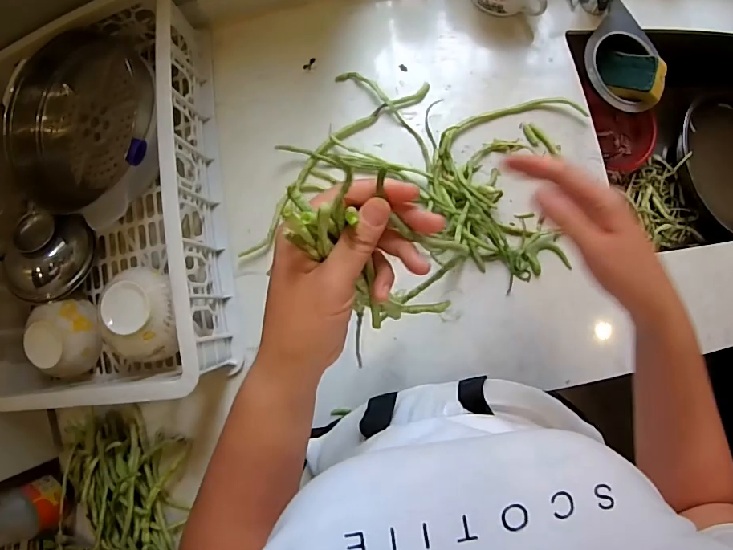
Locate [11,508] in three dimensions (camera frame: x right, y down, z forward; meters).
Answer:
(-0.511, 0.330, 0.510)

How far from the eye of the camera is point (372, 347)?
1.956ft

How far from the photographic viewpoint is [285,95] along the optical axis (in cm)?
62.6

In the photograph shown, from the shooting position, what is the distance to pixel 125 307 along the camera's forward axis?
19.10 inches

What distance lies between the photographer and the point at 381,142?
0.610 metres

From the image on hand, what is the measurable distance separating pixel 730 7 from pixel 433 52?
55.7 cm

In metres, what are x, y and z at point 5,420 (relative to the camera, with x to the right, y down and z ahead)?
(-0.561, 0.219, 0.588)

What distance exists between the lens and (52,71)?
56.1cm

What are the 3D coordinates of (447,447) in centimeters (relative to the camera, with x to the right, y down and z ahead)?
(5.0, 10.4, 28.3)

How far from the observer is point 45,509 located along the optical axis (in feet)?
1.814

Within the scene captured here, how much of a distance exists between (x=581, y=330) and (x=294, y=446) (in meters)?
0.409

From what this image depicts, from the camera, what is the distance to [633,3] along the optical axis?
58.2 cm

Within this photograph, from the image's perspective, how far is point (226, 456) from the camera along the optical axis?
0.321 meters

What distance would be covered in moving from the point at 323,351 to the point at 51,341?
43.0 centimetres

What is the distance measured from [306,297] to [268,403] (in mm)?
77

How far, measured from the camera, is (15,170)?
55.6 cm
